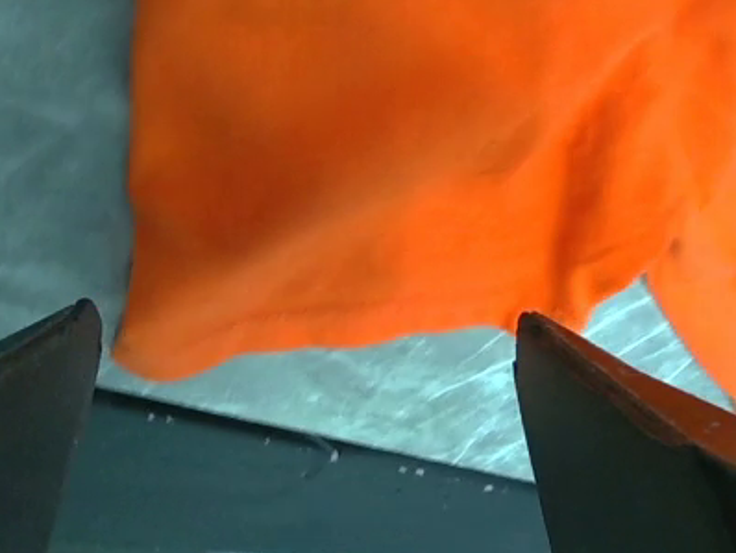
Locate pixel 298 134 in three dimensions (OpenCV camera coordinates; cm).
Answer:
(-1.6, -3.3, 16.7)

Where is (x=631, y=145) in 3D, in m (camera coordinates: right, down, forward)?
(0.074, -0.037, 0.204)

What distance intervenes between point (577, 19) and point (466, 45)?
29 mm

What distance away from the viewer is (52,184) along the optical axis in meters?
0.157

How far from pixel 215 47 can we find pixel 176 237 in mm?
49

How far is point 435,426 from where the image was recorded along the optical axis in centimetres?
29.3

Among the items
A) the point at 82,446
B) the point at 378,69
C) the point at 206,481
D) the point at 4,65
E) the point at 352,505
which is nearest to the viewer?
the point at 4,65

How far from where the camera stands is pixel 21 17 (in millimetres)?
131

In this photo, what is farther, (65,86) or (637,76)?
(637,76)

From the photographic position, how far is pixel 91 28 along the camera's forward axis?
0.137 meters

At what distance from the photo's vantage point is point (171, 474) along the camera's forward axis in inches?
9.65

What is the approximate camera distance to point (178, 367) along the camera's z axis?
205 mm

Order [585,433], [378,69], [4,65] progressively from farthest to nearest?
[378,69] > [4,65] > [585,433]

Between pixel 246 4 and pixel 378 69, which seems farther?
pixel 378 69

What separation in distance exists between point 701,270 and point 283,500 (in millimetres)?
183

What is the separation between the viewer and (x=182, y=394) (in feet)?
0.734

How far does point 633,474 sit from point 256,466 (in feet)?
0.623

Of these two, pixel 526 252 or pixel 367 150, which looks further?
pixel 526 252

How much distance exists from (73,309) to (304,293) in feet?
0.257

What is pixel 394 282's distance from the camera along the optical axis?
0.715 ft

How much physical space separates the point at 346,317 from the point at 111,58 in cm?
10.7

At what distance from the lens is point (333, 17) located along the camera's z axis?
0.152 metres

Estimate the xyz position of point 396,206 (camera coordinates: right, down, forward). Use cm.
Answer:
(0.7, -1.9, 19.4)
